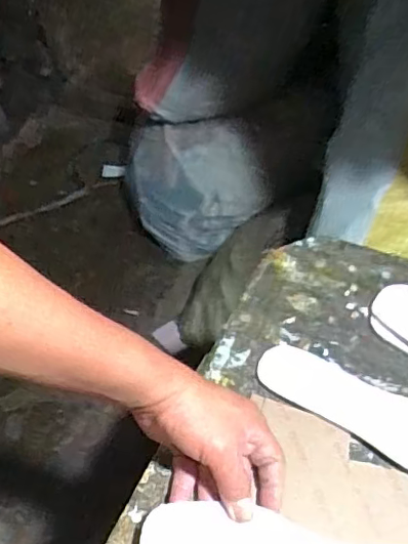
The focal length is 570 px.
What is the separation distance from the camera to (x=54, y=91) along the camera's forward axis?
6.178 ft

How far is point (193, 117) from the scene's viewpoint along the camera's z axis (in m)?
1.325

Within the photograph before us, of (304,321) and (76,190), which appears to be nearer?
(304,321)

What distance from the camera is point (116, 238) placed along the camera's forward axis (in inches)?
63.57

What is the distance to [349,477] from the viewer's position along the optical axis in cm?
45.3

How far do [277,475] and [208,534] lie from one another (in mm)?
71

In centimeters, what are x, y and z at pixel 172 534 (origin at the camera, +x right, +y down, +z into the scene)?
(-2.3, 19.7, 40.4)

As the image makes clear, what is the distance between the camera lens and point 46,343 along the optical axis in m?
0.355

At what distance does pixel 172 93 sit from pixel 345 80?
13.57 inches

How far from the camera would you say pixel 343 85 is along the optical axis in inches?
49.30

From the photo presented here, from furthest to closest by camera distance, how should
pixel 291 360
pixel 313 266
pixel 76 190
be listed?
1. pixel 76 190
2. pixel 313 266
3. pixel 291 360

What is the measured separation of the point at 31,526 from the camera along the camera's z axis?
3.627 ft

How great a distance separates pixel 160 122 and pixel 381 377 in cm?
99.0

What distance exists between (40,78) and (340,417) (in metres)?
1.649

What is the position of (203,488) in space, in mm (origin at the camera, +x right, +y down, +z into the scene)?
(0, 172, 436)

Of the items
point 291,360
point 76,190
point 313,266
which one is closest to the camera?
point 291,360

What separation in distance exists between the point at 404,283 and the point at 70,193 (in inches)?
49.28

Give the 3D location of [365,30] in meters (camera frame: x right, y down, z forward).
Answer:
(0.280, -0.411, 1.129)

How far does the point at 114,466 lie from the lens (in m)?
1.172

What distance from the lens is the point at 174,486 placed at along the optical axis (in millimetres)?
434

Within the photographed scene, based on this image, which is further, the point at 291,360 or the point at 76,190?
the point at 76,190

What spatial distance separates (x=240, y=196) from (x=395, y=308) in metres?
0.843
